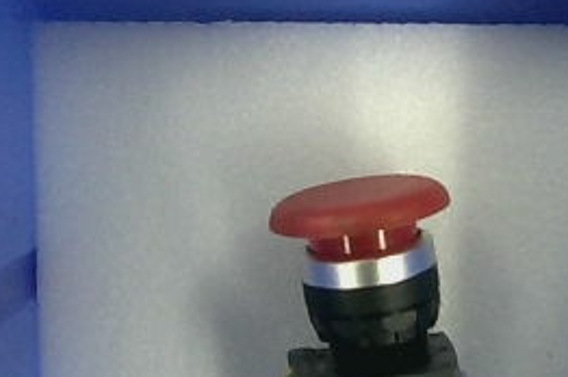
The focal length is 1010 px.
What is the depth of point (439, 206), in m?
0.215
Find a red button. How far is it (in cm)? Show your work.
Location: (360, 217)
Edge pixels: (272, 228), (440, 208)
Size in the image = √((440 − 272)² + (228 − 208)²) = 169 px
Actual size ≈ 3.6 cm
Distance from the camera = focal length × actual size ÷ size in the image = 1010 × 3.6 ÷ 169 = 21.5 cm
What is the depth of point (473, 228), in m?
0.241
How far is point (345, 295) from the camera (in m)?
0.206
